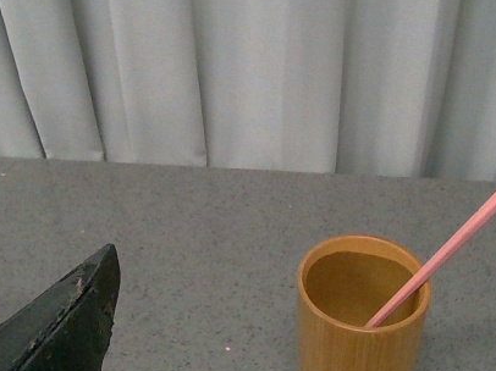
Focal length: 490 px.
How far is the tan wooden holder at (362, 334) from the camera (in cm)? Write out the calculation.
Real span ≈ 7.5 cm
Edges: (298, 334), (420, 334)
Span in the image = 420 - 298 = 122 px
Depth = focal length × real span / span in the image = 490 × 7.5 / 122 = 30.1 cm
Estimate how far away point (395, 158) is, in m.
0.645
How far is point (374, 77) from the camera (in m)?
0.612
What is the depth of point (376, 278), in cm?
34.3
